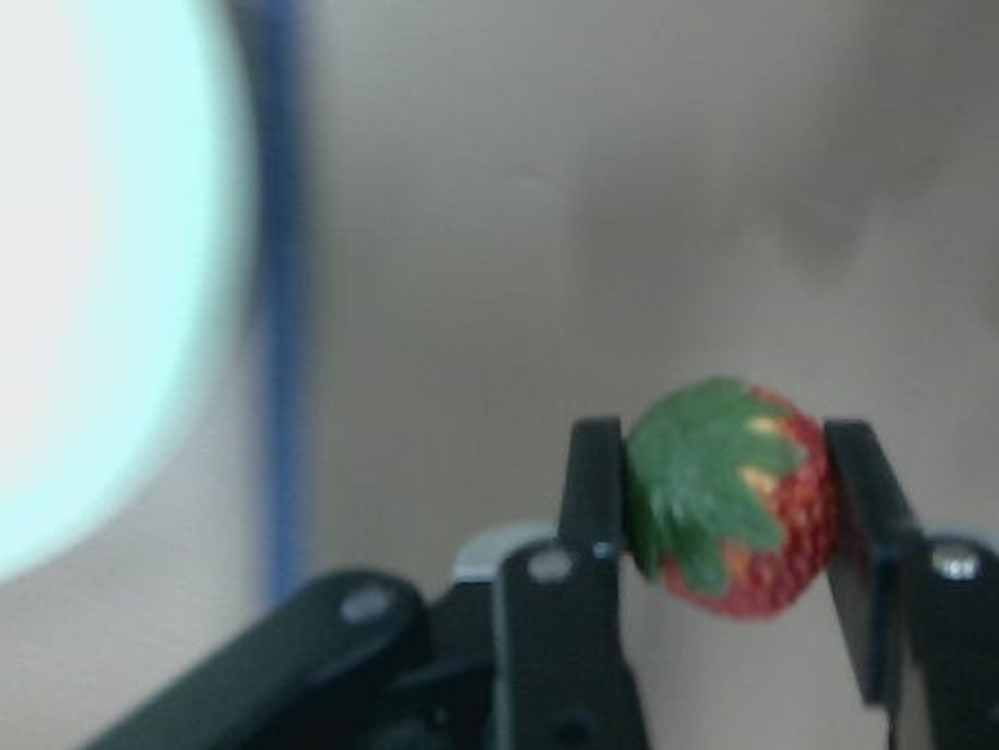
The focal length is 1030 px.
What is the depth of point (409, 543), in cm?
23.0
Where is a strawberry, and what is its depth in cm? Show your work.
Location: (733, 504)
Endpoints: (729, 377), (735, 616)
Size in the image = sqrt((735 - 729)^2 + (616 - 377)^2) = 239 px
Physical size ≈ 3.3 cm
Distance from the camera = focal length * physical size / size in the image = 1030 * 3.3 / 239 = 14.2 cm
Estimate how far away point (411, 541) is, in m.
0.230
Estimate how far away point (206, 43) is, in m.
0.172
